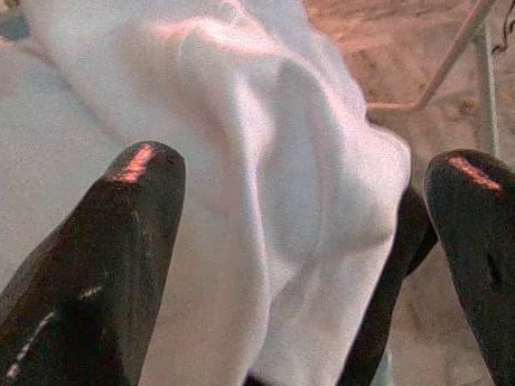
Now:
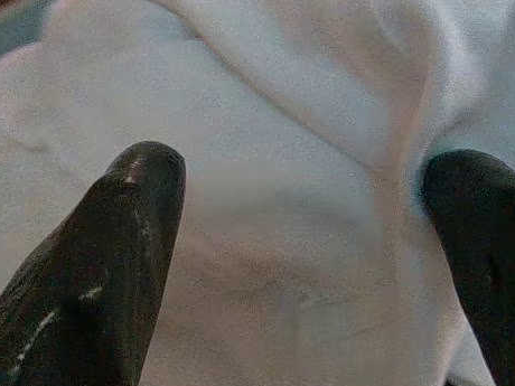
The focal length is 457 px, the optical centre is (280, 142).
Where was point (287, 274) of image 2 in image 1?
hidden
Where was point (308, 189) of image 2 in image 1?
hidden
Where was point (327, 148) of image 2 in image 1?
hidden
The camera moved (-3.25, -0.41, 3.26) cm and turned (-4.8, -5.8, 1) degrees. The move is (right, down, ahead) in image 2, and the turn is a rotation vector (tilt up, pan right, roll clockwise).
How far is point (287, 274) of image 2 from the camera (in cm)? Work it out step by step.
Match in image 1: hidden, so can't triangulate
Depth ~ 11.3 cm
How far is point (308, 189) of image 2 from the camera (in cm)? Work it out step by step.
Match in image 1: hidden, so can't triangulate
Depth ~ 10.8 cm
